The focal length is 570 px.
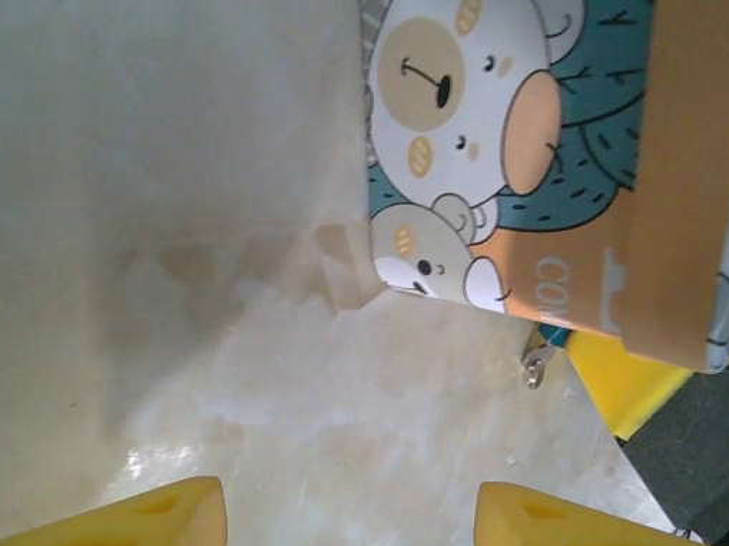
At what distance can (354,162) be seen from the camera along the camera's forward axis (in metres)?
0.127

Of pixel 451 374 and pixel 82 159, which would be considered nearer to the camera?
pixel 82 159

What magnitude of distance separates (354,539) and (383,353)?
0.053 meters

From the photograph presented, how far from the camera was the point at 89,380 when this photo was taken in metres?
0.088

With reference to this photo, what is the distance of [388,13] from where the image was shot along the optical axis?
0.114m

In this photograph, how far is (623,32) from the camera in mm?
84

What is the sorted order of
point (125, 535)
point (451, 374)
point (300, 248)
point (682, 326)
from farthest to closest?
point (451, 374), point (300, 248), point (682, 326), point (125, 535)

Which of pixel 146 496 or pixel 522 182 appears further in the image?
pixel 522 182

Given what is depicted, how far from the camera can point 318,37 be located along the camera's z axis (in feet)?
0.372

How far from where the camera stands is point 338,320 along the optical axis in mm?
132

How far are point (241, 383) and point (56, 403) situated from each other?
36mm

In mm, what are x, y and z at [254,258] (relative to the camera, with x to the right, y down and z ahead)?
(-22, -3, 110)

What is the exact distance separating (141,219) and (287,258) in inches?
1.30

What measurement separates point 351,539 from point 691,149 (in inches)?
4.87

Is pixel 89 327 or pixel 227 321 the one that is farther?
pixel 227 321

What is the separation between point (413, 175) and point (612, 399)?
4.30 inches

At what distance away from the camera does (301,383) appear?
0.125 metres

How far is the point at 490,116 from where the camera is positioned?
4.06 inches

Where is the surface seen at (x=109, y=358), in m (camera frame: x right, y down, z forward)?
(-0.042, 0.014, 0.090)

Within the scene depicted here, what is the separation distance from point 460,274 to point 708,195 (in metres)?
0.048

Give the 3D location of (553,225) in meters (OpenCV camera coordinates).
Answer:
(0.033, -0.008, 0.101)

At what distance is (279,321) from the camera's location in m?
0.118

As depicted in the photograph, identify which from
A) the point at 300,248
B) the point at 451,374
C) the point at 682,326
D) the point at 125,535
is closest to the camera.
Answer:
the point at 125,535
